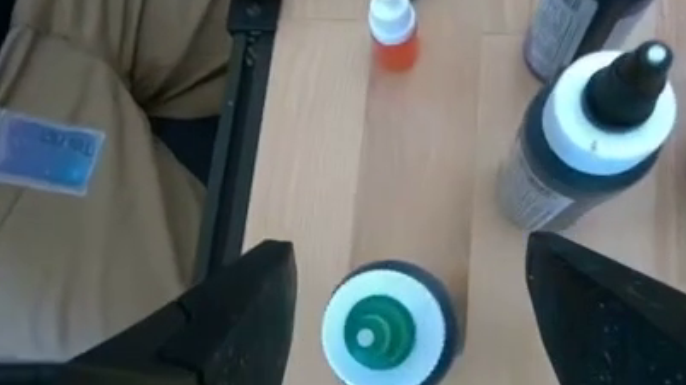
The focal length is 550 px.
Q1. Looking through the camera, which side of the green-tipped bottle at 389,331 does the dark frame rail at 239,51 not sit on, right or left?
a. left
b. right
A1. b

Q2. Turning the picture a quarter turn clockwise, is the dark frame rail at 239,51 then above or below the green-tipped bottle at 389,331?
a. above
b. below
A2. a

Q3. Pulled directly away from the camera, would the green-tipped bottle at 389,331 lead the way ahead of the dark frame rail at 239,51?
a. yes
b. no
A3. b

